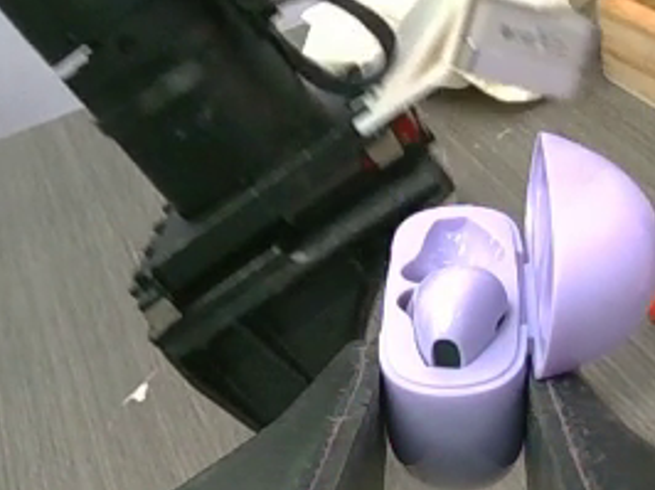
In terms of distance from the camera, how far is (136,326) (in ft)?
1.643

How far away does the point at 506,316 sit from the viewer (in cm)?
13.1

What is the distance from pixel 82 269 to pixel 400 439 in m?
0.448

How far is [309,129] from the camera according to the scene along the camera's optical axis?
28.5 cm

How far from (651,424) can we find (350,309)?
0.144 m

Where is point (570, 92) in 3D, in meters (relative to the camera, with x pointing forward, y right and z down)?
(0.283, 0.072, -0.046)

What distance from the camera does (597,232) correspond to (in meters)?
0.120

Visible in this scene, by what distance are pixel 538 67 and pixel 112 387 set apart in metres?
0.276

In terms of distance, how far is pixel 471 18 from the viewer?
0.266m

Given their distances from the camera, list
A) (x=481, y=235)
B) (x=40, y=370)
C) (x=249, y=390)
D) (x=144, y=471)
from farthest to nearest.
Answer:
(x=40, y=370) > (x=144, y=471) > (x=249, y=390) > (x=481, y=235)

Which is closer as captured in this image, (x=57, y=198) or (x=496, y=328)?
(x=496, y=328)

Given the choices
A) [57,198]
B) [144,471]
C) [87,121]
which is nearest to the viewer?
[144,471]

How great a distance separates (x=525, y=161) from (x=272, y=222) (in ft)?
0.908

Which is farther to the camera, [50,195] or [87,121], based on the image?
[87,121]

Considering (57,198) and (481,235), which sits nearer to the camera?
(481,235)

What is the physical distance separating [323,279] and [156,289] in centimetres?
4.8

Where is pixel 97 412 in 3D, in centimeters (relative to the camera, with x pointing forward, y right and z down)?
(45.7, -10.3, 7.6)

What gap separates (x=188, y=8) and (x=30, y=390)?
274 millimetres

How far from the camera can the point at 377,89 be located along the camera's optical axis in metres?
0.279

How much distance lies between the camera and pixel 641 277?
0.401ft

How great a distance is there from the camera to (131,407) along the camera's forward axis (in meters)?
0.454

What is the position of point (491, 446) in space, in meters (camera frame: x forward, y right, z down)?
(0.127, 0.022, 0.027)

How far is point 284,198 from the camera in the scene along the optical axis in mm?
275
